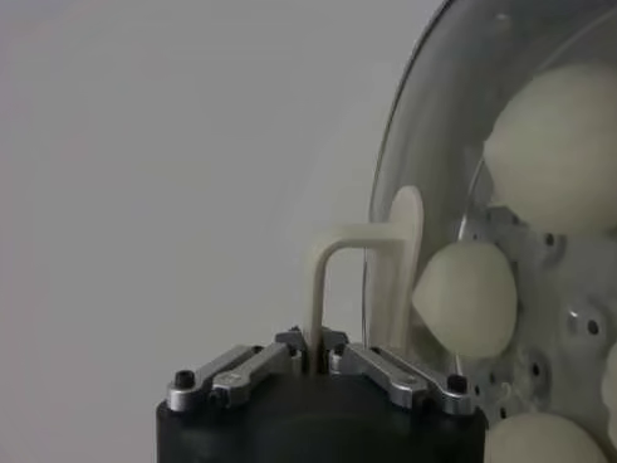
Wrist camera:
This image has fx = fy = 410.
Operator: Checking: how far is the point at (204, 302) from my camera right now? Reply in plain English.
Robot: The depth is 495 millimeters.
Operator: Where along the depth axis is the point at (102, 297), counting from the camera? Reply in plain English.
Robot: Looks like 482 millimeters.
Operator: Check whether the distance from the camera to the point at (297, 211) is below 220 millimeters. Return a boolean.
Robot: False
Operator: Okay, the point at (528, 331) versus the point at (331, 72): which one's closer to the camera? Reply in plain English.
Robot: The point at (528, 331) sits closer.
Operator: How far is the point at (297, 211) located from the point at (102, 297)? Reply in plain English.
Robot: That's roughly 254 millimeters.
